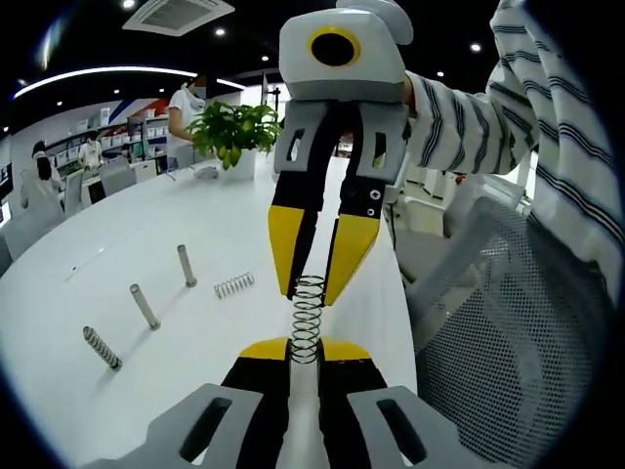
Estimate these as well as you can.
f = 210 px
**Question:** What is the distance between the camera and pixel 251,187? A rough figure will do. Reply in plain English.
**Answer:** From the lens, pixel 251,187 is about 67 cm away.

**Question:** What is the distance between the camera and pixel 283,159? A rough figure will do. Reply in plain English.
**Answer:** From the lens, pixel 283,159 is about 12 cm away.

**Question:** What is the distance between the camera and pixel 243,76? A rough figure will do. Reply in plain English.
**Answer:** From the lens, pixel 243,76 is about 401 cm away.

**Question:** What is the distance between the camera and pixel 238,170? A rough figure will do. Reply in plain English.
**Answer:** From the lens, pixel 238,170 is about 72 cm away.

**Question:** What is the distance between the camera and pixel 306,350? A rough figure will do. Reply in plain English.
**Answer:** From the lens, pixel 306,350 is about 11 cm away.

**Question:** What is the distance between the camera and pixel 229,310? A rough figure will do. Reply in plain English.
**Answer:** From the lens, pixel 229,310 is about 21 cm away.

